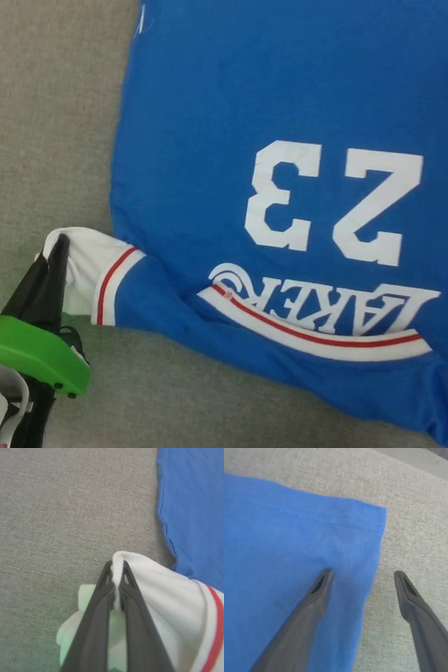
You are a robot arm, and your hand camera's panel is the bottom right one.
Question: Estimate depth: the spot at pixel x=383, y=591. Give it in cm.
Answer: 11.6 cm.

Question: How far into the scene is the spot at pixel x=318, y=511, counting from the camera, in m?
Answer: 0.111 m.

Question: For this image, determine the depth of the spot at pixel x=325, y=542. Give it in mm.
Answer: 108 mm.

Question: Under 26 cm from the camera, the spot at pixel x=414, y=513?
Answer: Yes.

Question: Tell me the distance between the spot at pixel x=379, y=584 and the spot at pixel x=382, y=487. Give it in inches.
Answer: 3.2 in.

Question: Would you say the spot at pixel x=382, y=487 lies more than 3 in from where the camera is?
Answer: Yes.

